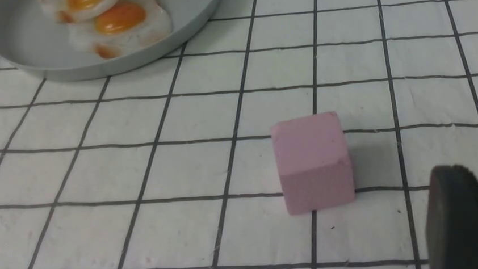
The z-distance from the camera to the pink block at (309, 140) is 25cm.
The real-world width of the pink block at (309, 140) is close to 3cm.
